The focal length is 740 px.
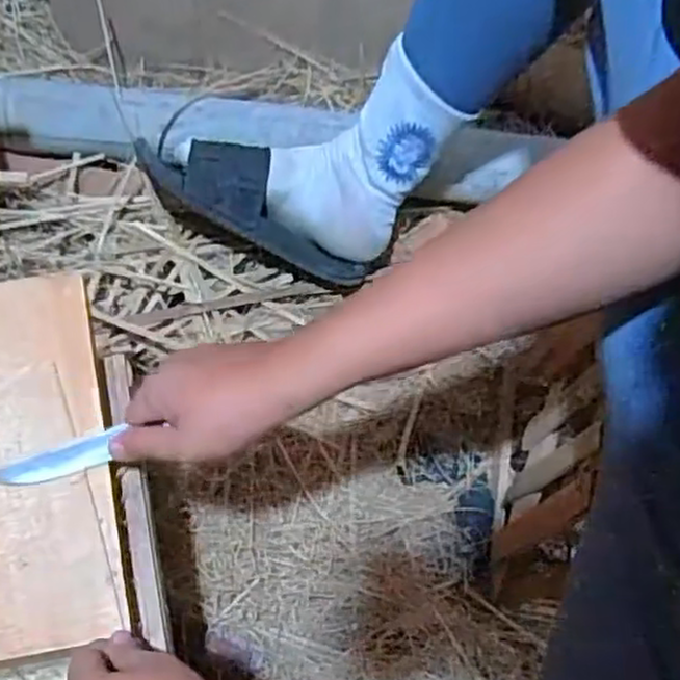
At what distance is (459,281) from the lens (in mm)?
440

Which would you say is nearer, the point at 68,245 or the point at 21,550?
the point at 21,550

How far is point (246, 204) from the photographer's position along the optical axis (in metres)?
0.799

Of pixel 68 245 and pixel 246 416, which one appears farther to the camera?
pixel 68 245

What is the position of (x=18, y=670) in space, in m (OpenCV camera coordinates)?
(-0.224, 0.230, 0.456)

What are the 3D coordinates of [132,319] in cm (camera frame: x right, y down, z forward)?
(-22.8, -2.0, 79.7)

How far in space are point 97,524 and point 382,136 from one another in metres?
0.498

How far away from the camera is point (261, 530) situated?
73.5 centimetres

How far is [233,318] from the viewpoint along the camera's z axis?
0.851 m

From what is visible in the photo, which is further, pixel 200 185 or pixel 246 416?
pixel 200 185

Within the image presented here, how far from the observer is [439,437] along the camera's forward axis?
2.784 ft

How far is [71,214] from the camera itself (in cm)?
85.2

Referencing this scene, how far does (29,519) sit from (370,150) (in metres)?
0.513

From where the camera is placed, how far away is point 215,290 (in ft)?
2.794

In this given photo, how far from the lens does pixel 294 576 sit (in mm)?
701

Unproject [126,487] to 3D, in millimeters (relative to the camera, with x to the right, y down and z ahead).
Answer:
(-159, 109, 523)

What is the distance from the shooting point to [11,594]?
1.455 ft

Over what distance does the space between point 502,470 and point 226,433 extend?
0.469 meters

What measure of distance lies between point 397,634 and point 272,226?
43.7 centimetres

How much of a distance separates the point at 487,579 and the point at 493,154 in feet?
1.583

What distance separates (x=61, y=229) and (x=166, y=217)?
0.396 ft
